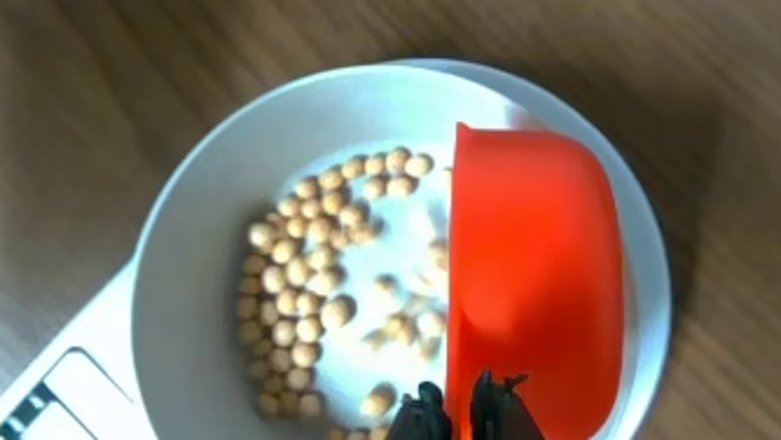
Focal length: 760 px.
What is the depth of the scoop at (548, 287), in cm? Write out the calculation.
Physical span ≈ 2.9 cm
Opposite edges: (451, 284), (624, 290)
Span in the image = √((624 - 451)² + (290 - 284)²) = 173 px
Distance from the camera = focal length · physical span / span in the image = 760 · 2.9 / 173 = 12.7 cm
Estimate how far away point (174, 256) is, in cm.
18.9
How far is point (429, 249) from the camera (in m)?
0.22
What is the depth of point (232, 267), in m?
0.21
